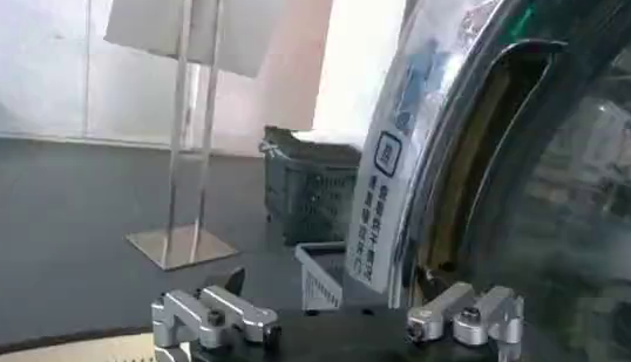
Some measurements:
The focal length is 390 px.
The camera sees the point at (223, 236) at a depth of 1.554 meters.
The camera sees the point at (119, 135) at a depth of 2.912 meters.
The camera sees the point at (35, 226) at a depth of 1.356 meters.
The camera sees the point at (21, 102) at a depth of 2.630 meters.
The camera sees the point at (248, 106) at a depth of 3.186 meters.
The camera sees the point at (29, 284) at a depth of 1.013 meters.
